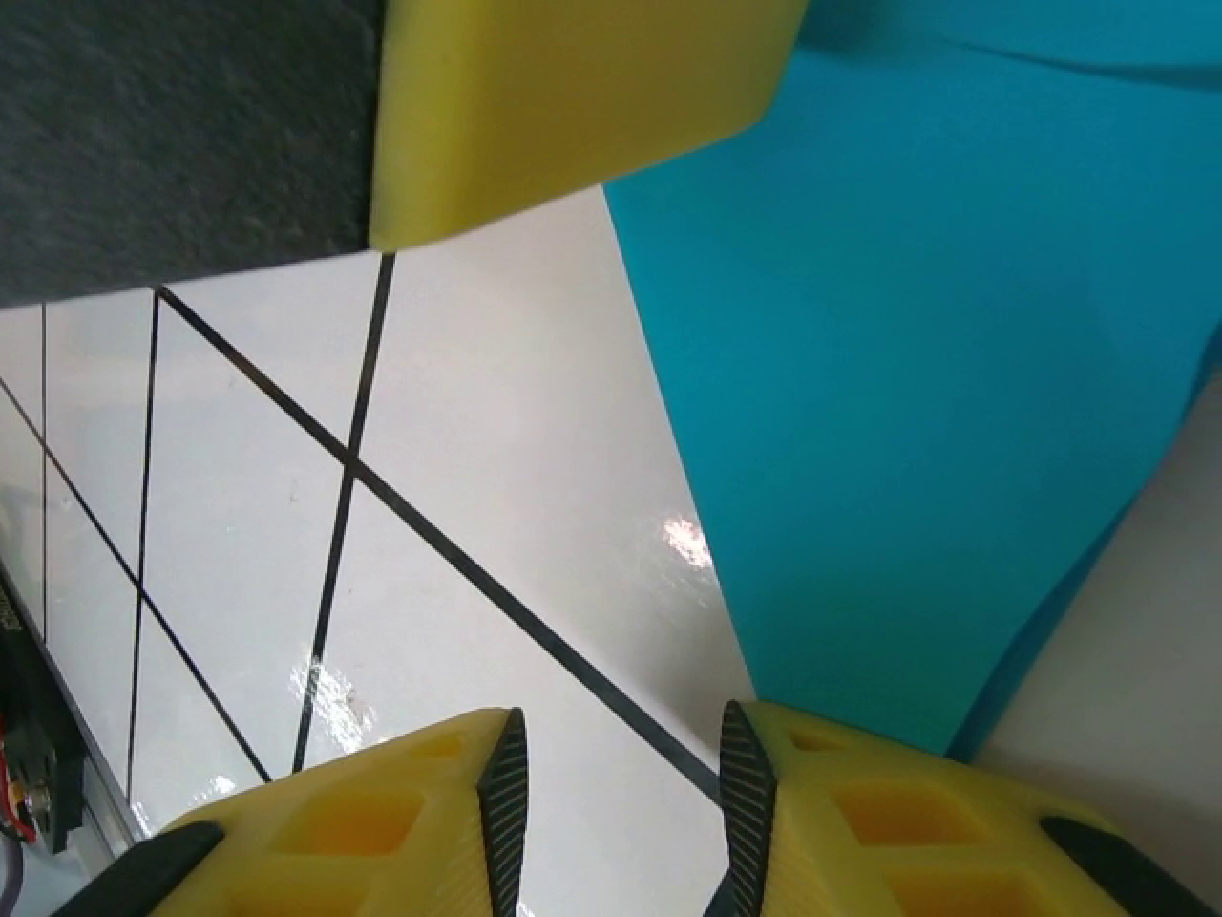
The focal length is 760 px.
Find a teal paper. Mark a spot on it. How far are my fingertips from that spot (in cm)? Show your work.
Where the fingertips would meet: pixel (627, 745), depth ≈ 9.3 cm
Teal paper: pixel (930, 297), depth ≈ 7.5 cm
Ahead = object depth - fingertip depth = 7.5 - 9.3 = -1.8 cm
Right of the fingertips ≈ 3.0 cm
Down from the fingertips ≈ -5.1 cm
Distance = sqrt(ahead^2 + right^2 + down^2) = sqrt((-1.8)^2 + 3.0^2 + (-5.1)^2) = 6.2 cm
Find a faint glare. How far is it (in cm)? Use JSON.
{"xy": [684, 535], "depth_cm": 9.8}
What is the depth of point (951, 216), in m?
0.072
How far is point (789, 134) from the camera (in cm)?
8.2
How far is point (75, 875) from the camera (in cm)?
33.8
